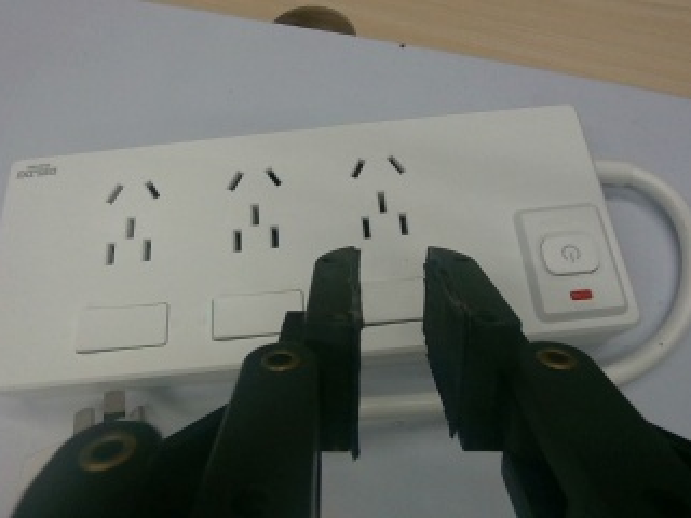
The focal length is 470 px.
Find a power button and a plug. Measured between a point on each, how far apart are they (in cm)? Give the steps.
Power button: at (571, 253), depth ≈ 15.2 cm
Plug: at (111, 409), depth ≈ 15.1 cm
Difference across the image ≈ 15.7 cm
Depth difference = 15.2 - 15.1 = 0.1 cm
Straight-line distance = √(difference across the image² + depth difference²) = √(15.7² + 0.1²) = 15.7 cm
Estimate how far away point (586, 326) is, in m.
0.146
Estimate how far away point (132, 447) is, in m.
0.060
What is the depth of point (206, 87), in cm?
21.7
